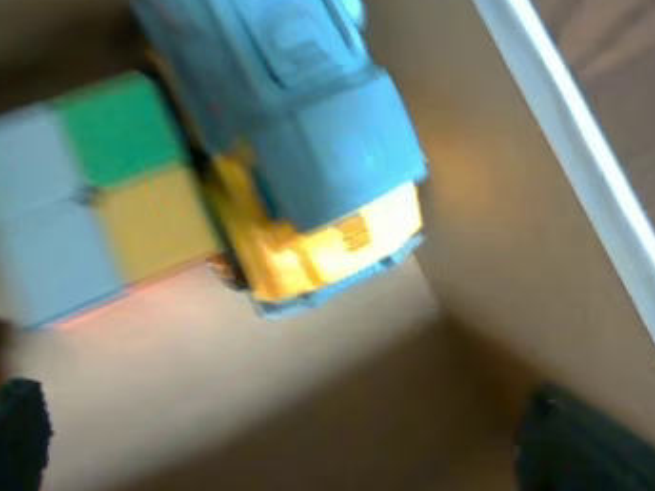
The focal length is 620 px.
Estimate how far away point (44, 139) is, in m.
0.15
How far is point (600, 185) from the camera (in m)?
0.12
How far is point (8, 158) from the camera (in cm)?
14.4
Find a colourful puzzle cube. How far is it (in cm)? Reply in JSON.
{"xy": [86, 196], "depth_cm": 14.6}
